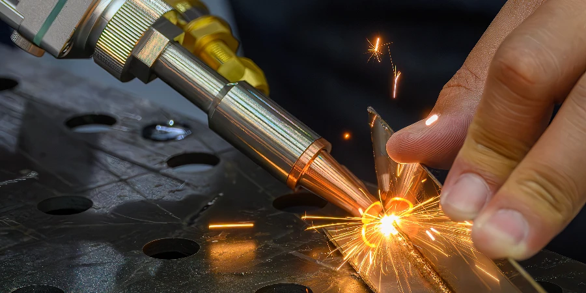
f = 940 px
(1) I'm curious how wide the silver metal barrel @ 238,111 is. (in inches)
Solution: 0.8 in.
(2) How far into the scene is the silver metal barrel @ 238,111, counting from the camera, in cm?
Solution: 31.0 cm.
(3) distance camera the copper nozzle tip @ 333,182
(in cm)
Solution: 31.0 cm.
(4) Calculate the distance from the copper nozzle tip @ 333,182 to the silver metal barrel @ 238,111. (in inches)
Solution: 1.5 in.
